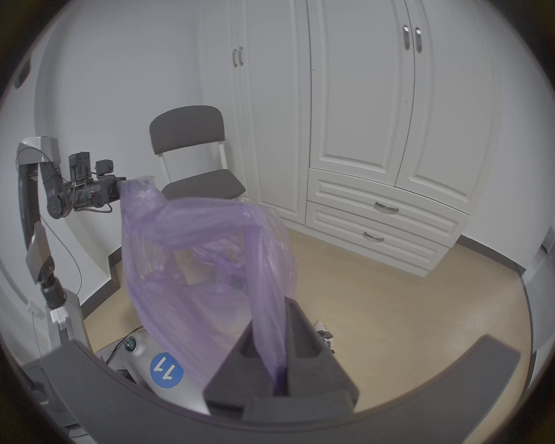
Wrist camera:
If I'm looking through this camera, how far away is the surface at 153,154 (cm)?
It's roughly 83.8cm from the lens.

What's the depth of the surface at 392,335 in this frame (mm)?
Close to 437mm.

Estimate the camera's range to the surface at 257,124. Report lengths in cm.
The surface at 257,124 sits about 71.6cm away.

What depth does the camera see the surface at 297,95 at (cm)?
53.2cm from the camera.

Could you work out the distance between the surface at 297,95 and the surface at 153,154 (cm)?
They're about 103.9cm apart.

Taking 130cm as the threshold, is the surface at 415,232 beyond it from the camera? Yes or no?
No

